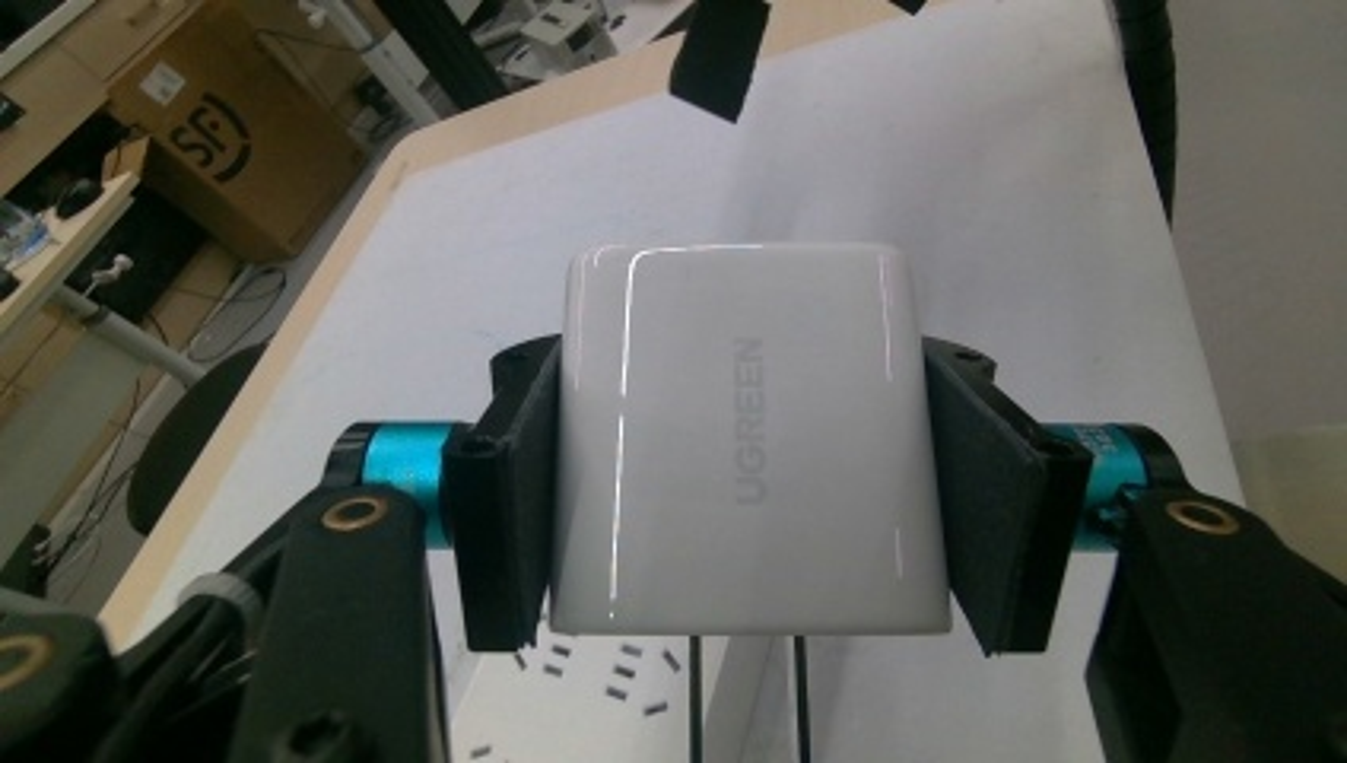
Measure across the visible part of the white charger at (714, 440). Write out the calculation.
Real size ≈ 4.9 cm
Edges: (560, 440), (929, 440)
Apparent size = 929 − 560 = 369 px
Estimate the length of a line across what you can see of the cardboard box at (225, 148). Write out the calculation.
Real size ≈ 54.9 cm
Edges: (169, 198), (295, 87)
Apparent size = √((295 − 169)² + (198 − 87)²) = 168 px
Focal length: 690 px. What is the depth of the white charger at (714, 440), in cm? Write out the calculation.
Depth = focal length × real size ÷ apparent size = 690 × 4.9 ÷ 369 = 9.2 cm
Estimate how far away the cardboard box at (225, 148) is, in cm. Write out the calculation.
Depth = focal length × real size ÷ apparent size = 690 × 54.9 ÷ 168 = 225.5 cm
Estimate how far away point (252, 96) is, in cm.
222.8
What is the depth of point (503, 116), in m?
0.60
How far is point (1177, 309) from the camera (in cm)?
22.7
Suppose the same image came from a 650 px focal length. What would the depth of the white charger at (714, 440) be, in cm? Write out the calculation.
Depth = focal length × real size ÷ apparent size = 650 × 4.9 ÷ 369 = 8.6 cm
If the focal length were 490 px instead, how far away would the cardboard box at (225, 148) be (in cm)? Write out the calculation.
Depth = focal length × real size ÷ apparent size = 490 × 54.9 ÷ 168 = 160.1 cm
